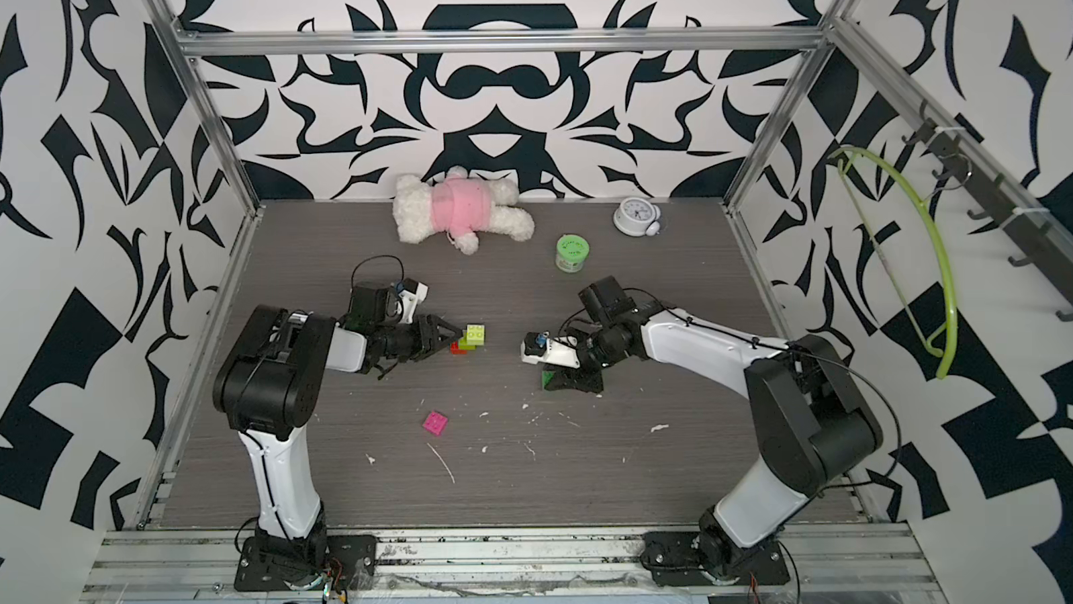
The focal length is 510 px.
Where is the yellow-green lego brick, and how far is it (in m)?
(474, 336), 0.938 m
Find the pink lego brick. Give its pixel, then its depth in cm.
(434, 422), 87.1 cm
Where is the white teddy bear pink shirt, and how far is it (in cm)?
(461, 207), 109.9 cm
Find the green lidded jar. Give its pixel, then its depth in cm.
(573, 248), 108.5 cm
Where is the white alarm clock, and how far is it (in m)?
(636, 216), 1.160 m
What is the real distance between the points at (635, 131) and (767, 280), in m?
0.451
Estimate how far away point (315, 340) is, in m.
0.561
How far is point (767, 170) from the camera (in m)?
1.152
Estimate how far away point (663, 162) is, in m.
1.198
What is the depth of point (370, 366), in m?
0.791
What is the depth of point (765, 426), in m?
0.499
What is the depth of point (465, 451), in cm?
86.2
